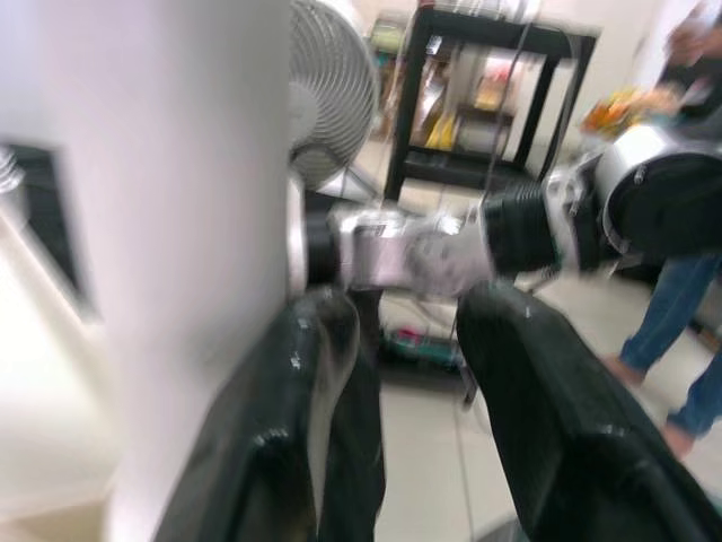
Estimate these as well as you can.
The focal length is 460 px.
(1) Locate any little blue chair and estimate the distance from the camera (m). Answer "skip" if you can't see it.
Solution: skip
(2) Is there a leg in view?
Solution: yes
